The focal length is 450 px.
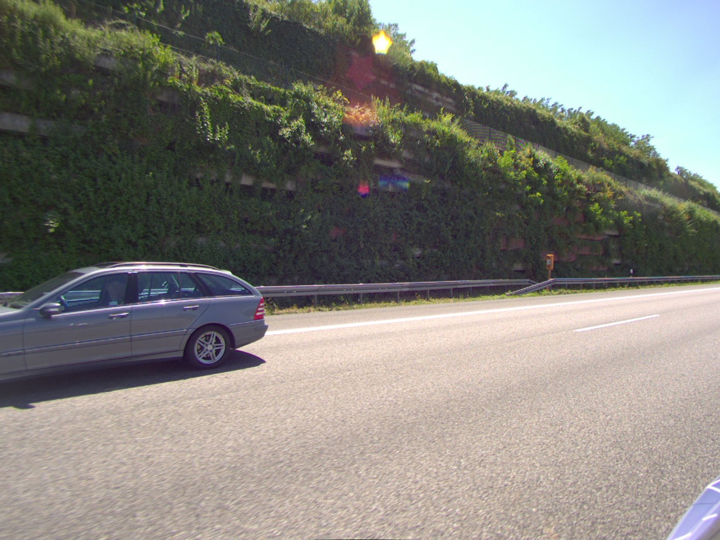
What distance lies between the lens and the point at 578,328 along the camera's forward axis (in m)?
10.6

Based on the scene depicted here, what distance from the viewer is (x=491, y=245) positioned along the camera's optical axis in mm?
25485

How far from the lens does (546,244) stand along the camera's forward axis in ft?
98.3

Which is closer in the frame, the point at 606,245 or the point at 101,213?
the point at 101,213

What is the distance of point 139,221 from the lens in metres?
13.8

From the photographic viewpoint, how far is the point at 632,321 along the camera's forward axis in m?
11.7

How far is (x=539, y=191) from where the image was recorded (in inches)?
1125

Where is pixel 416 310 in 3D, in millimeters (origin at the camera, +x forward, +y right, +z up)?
(14166, 1790, -1235)

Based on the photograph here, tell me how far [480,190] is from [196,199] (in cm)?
1650

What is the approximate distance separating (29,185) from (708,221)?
238ft

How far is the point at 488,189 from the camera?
2663 cm

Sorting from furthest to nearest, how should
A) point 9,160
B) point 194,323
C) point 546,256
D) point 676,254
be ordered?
1. point 676,254
2. point 546,256
3. point 9,160
4. point 194,323

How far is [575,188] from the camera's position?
33784 mm

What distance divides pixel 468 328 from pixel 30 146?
511 inches

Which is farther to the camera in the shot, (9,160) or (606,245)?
(606,245)

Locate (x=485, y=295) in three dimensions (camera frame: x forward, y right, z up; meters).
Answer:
(21.02, 5.93, -1.16)

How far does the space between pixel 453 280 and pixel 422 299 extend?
6227 mm

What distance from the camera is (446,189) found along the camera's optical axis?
24053mm

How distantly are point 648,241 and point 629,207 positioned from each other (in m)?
3.49

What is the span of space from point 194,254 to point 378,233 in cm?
840

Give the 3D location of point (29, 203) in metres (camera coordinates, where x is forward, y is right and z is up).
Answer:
(12.14, -8.94, 1.74)

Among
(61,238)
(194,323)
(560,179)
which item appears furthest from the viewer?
(560,179)
